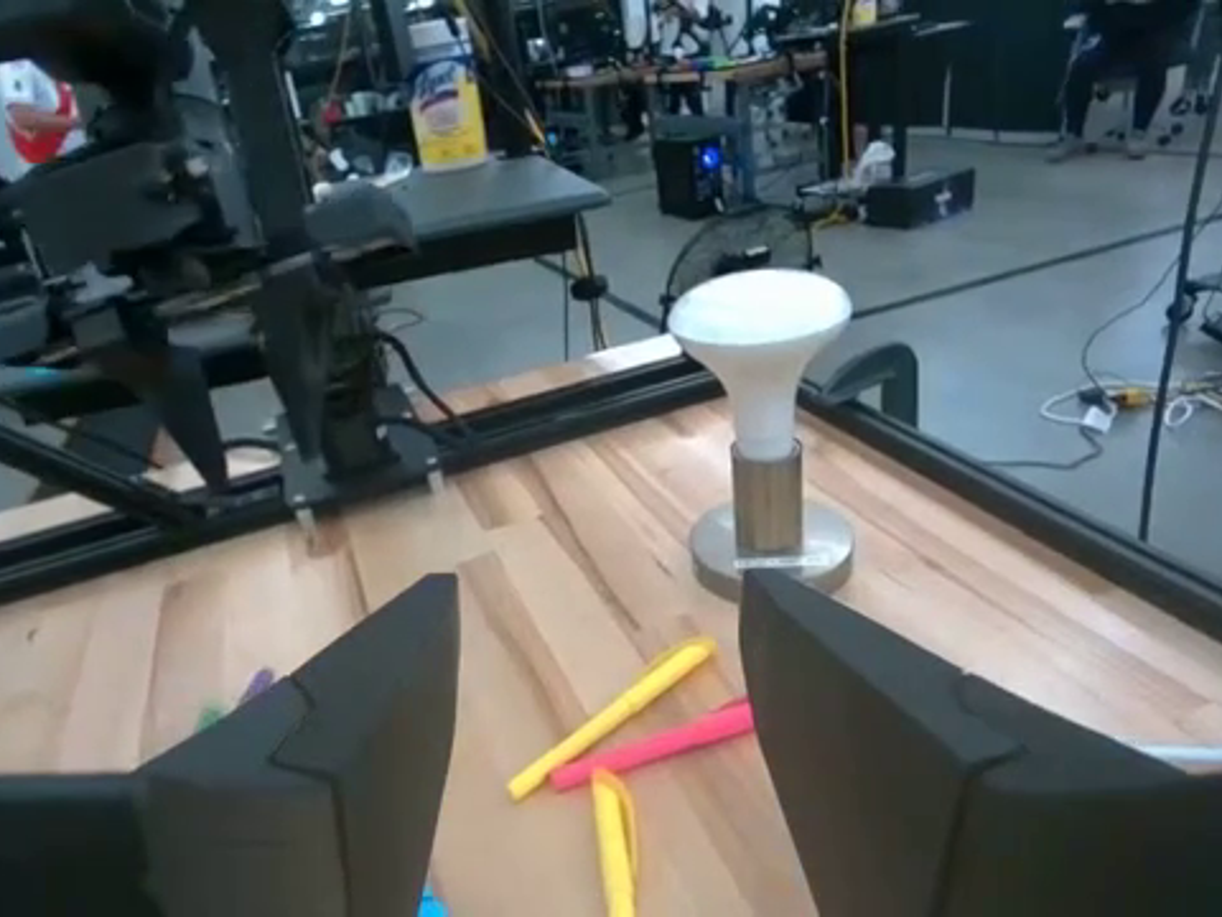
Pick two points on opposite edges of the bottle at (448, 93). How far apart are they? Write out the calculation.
Real span ≈ 10.5 cm
Edges: (409, 100), (477, 89)
Span in pixels = sqrt((477 - 409)^2 + (100 - 89)^2) = 69 px
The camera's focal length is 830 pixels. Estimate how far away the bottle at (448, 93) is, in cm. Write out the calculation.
Distance = focal length * real span / span in pixels = 830 * 10.5 / 69 = 126.3 cm
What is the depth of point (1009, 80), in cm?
482.8
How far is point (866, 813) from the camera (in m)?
0.075
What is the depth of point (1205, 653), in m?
0.394
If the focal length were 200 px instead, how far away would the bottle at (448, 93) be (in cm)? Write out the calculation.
Distance = focal length * real span / span in pixels = 200 * 10.5 / 69 = 30.4 cm
